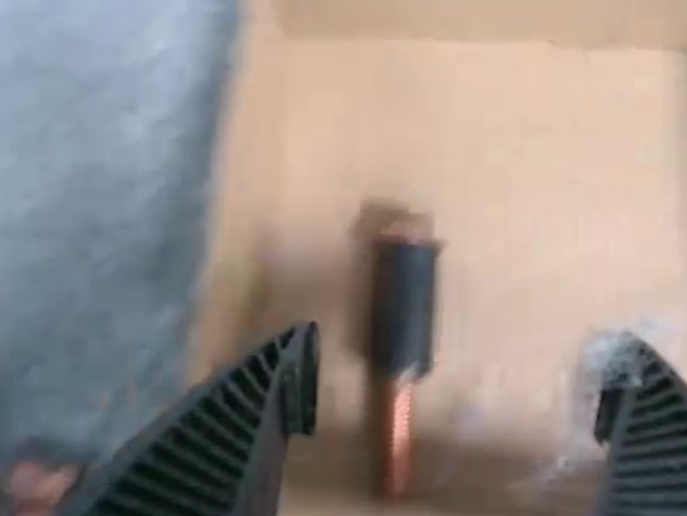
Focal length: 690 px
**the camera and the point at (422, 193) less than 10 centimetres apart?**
No.

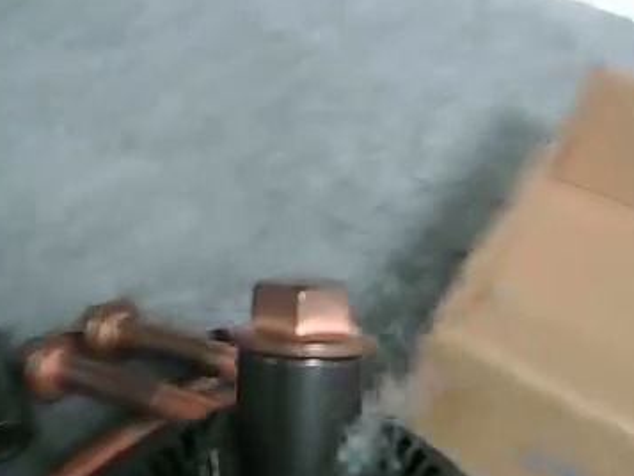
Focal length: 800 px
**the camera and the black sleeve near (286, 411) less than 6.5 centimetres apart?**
No.

